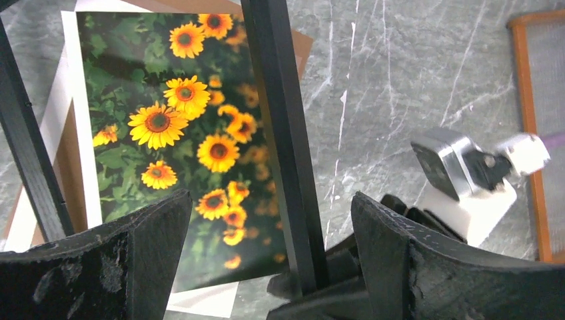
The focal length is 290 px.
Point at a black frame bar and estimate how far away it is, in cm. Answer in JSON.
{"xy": [265, 13], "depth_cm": 15.8}
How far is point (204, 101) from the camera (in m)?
0.416
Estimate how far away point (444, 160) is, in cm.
17.7
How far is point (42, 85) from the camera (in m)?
0.366
